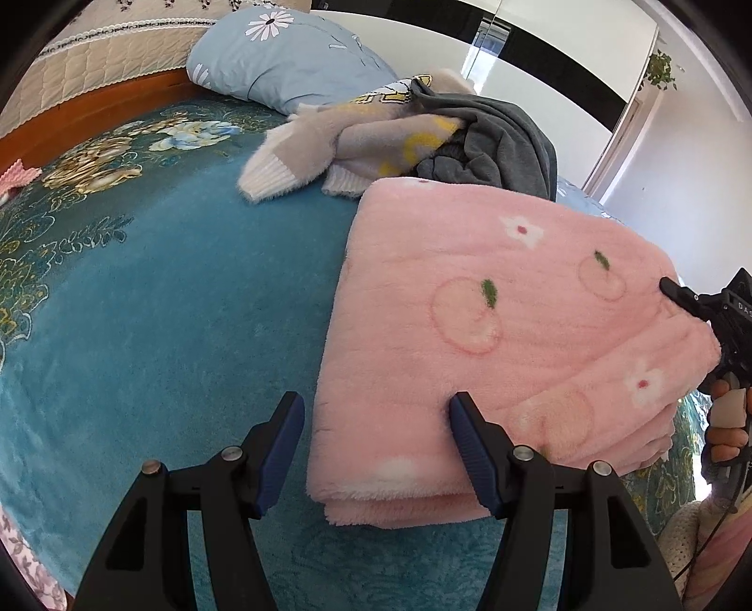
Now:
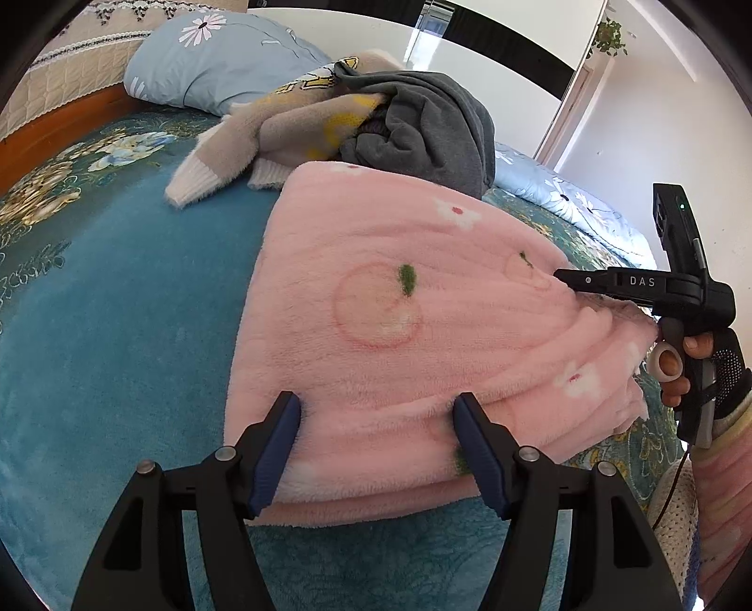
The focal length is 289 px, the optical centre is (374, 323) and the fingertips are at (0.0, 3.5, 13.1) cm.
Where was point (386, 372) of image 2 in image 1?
[475, 377]
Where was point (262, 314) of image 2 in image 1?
[354, 318]
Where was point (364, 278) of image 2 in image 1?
[453, 289]
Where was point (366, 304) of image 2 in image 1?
[457, 312]
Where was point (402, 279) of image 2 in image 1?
[485, 293]
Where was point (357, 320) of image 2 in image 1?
[452, 326]
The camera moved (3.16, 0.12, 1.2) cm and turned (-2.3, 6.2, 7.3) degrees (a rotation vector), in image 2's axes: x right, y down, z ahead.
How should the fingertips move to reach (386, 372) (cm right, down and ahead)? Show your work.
In image 1: (475, 377)
Lens distortion: too large to triangulate
Depth by eye: about 12.0 cm
Right of the camera = (x - centre x) * depth / focal length = (386 - 374) * 12.0 / 289 = 0.5 cm
Down from the camera = (y - centre y) * depth / focal length = (372 - 323) * 12.0 / 289 = 2.0 cm
From the fingertips = (right, down, depth) - fingertips = (0.5, 2.0, 12.0) - (0.0, 3.5, 13.1) = (0.5, -1.5, -1.1) cm
If I closed now, would that point be between the fingertips? maybe
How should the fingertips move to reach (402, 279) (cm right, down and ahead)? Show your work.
In image 1: (485, 293)
Lens distortion: too large to triangulate
Depth by eye: about 14.3 cm
Right of the camera = (x - centre x) * depth / focal length = (402 - 374) * 14.3 / 289 = 1.4 cm
Down from the camera = (y - centre y) * depth / focal length = (279 - 323) * 14.3 / 289 = -2.2 cm
From the fingertips = (right, down, depth) - fingertips = (1.4, -2.2, 14.3) - (0.0, 3.5, 13.1) = (1.4, -5.7, 1.2) cm
If I closed now, would that point be between the fingertips? no
